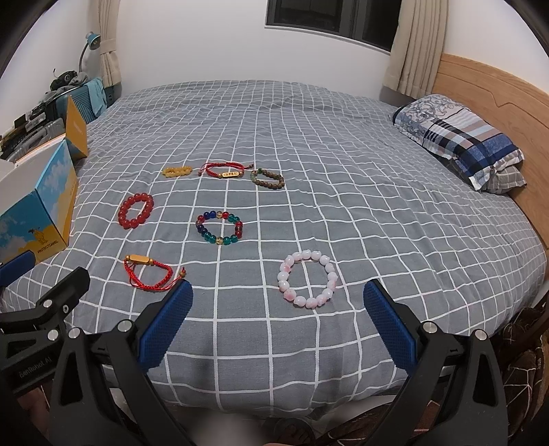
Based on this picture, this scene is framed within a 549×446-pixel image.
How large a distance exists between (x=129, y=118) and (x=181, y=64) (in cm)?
50.8

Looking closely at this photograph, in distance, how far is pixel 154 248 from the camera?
0.779 ft

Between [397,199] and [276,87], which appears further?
[276,87]

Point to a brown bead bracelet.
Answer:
(268,178)

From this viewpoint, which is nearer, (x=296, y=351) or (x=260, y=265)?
(x=296, y=351)

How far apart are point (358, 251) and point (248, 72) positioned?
1.193 metres

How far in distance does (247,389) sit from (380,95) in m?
1.540

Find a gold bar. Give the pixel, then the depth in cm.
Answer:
(139, 259), 21.6 cm

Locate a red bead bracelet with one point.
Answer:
(136, 209)

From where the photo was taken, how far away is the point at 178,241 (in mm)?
251

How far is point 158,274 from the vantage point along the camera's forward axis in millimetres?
209

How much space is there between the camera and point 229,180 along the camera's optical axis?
0.356 meters

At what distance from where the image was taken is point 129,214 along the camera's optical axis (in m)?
0.278

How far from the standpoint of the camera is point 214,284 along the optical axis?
0.206 m

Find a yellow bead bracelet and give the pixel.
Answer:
(176, 171)

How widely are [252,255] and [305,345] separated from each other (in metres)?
0.119

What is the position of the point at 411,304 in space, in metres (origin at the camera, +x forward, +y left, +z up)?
(0.203, -0.156, -0.095)

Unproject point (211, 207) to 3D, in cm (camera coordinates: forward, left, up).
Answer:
(30.9, 10.4, 2.5)

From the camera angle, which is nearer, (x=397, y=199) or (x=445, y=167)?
(x=397, y=199)

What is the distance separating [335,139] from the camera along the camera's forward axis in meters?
0.605

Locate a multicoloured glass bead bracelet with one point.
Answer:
(219,227)

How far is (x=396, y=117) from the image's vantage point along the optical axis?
2.837 feet

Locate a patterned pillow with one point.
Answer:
(463, 137)
